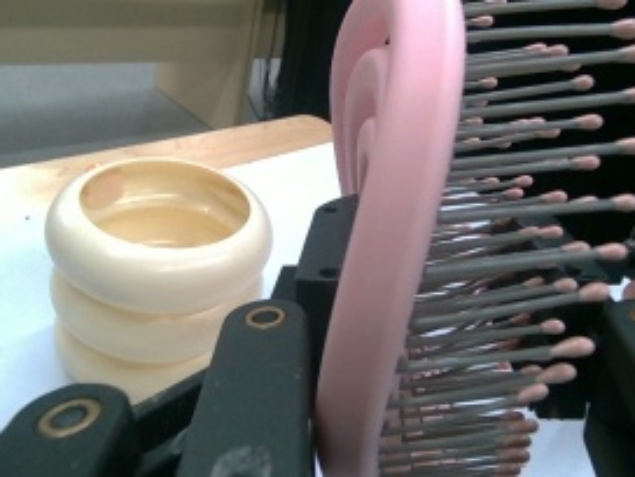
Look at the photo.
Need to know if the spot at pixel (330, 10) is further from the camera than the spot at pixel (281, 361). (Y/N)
Y
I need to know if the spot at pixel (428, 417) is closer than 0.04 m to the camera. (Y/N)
N
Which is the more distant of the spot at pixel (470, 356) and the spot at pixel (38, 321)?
The spot at pixel (38, 321) is farther.
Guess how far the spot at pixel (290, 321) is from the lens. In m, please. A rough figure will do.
0.08 m from the camera.
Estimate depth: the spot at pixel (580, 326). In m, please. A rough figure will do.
0.08 m or so.
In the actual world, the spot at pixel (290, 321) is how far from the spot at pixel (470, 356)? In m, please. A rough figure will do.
Somewhere around 0.03 m.
